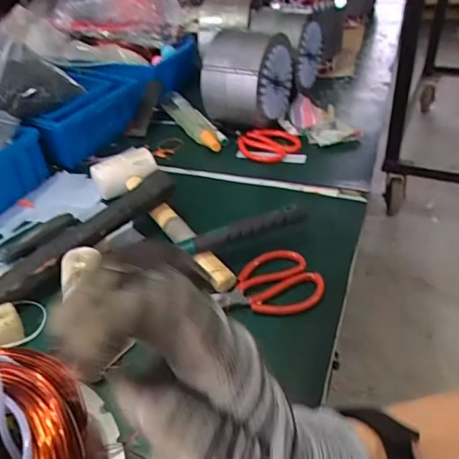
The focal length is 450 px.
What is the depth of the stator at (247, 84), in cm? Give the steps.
Opposite edges: (248, 31), (248, 127)
Actual size ≈ 16.6 cm
Size in the image = 127 − 31 = 96 px
Depth = focal length × actual size ÷ size in the image = 450 × 16.6 ÷ 96 = 77.8 cm
